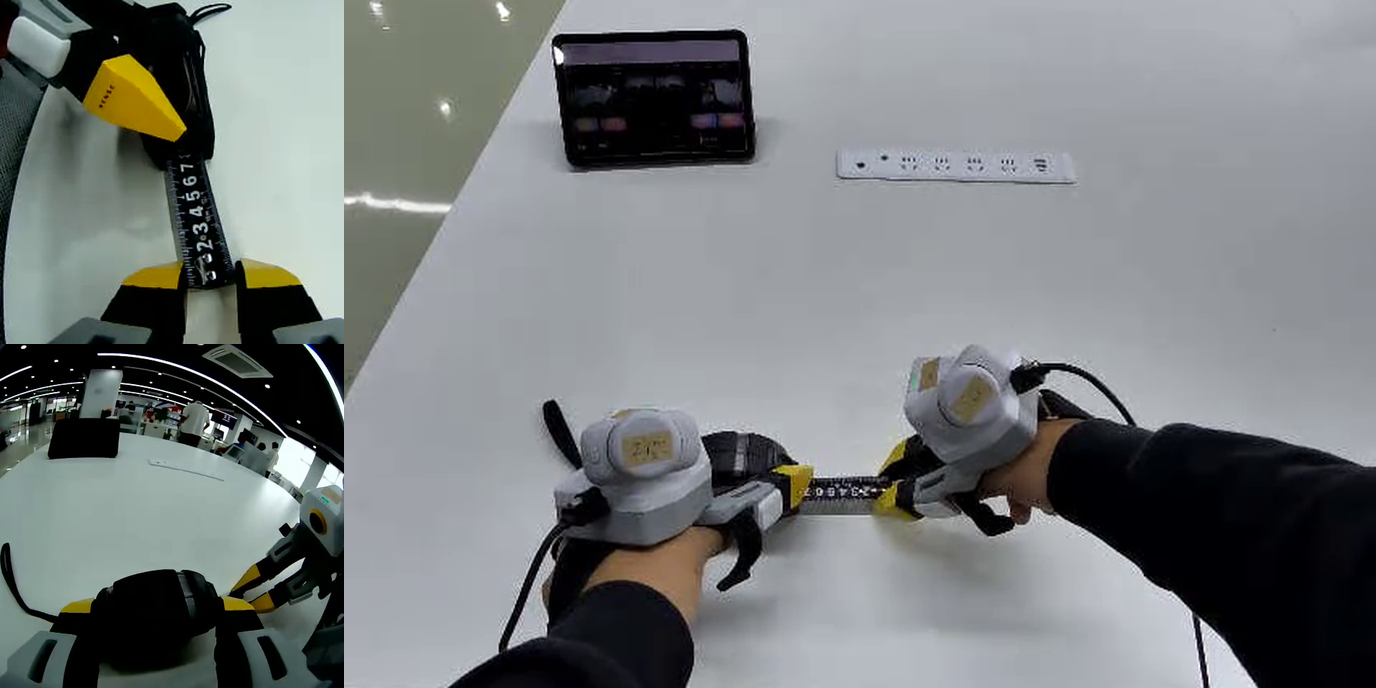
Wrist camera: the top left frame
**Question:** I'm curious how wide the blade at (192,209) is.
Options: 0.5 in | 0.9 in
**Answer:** 0.9 in

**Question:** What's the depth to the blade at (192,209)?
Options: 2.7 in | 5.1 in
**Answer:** 5.1 in

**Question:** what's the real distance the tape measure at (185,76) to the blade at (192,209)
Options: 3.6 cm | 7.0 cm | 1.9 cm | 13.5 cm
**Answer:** 7.0 cm

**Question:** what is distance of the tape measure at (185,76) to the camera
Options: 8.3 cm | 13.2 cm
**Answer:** 13.2 cm

